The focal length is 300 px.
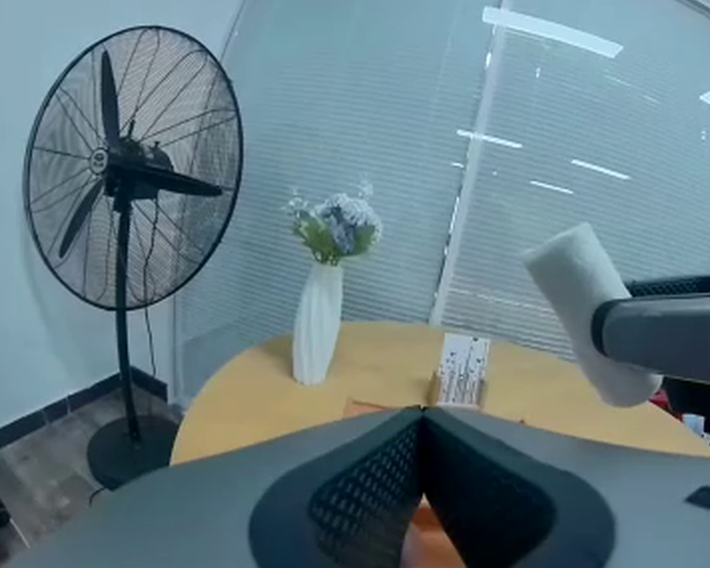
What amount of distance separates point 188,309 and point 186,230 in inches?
24.95

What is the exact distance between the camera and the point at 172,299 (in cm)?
131.4

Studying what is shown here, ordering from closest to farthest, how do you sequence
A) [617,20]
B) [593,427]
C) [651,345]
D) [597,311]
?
[651,345]
[597,311]
[593,427]
[617,20]

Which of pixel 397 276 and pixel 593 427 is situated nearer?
pixel 593 427

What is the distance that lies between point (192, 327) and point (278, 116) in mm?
950

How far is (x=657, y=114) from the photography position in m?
0.63

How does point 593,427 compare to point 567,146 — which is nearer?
point 593,427

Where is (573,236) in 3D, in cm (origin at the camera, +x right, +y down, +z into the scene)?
(8.7, -1.8, 10.0)

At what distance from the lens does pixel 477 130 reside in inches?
33.69

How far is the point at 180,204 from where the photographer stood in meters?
0.81

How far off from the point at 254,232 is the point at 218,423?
86.1 cm

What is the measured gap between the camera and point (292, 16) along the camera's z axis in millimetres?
974

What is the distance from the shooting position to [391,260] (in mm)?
1012

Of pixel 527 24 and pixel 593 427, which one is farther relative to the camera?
pixel 527 24

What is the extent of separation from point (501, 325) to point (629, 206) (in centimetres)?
62.9

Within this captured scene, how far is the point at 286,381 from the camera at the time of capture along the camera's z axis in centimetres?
53.2

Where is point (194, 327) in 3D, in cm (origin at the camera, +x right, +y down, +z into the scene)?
(-70.7, 19.7, 131.3)

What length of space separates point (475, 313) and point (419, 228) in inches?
13.71

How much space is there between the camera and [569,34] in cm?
68.5

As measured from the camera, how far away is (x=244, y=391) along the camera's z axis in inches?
19.00

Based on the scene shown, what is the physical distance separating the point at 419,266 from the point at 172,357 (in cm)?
122.4

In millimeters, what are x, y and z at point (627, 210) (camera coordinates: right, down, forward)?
(915, -241, 740)

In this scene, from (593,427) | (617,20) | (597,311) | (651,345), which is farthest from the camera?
(617,20)
